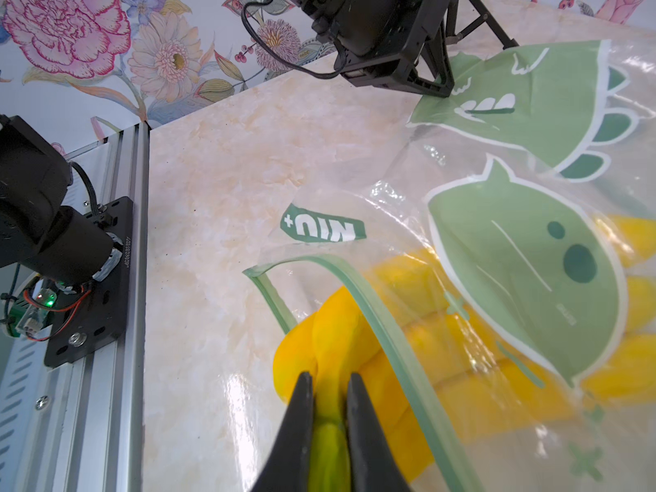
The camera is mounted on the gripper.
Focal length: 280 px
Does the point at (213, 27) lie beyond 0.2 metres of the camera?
Yes.

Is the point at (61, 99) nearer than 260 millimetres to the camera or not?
No.

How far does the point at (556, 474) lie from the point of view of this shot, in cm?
That's 14.8 centimetres.

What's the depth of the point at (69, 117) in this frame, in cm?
Roughly 48.3 centimetres.

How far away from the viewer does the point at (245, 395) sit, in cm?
21.7 centimetres or so.

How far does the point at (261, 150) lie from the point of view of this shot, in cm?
Close to 39.0 centimetres.

